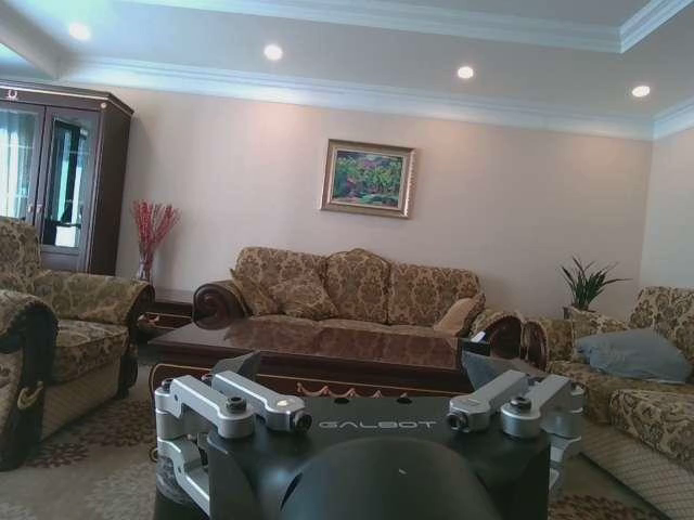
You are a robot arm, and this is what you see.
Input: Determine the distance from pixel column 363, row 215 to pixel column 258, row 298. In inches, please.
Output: 51.6 in
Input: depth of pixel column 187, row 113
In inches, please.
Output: 150.8 in
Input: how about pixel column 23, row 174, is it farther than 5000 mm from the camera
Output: nope
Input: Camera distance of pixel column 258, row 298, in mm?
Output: 3072 mm
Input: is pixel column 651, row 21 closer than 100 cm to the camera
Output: nope
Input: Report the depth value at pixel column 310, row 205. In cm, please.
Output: 384.4 cm
